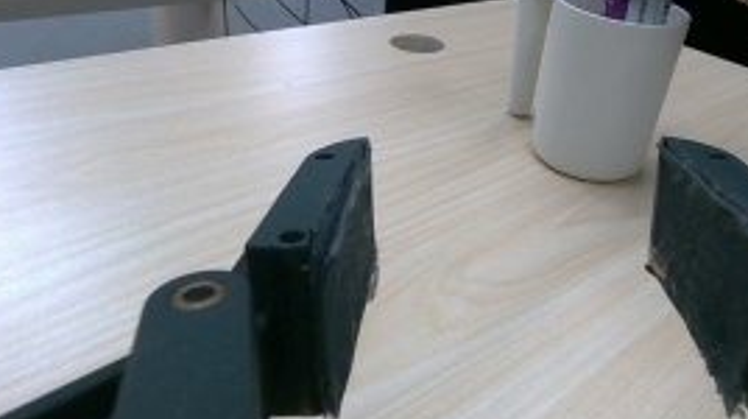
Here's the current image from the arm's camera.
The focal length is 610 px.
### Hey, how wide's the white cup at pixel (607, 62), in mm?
71 millimeters

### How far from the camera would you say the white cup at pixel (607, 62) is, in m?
0.312 meters

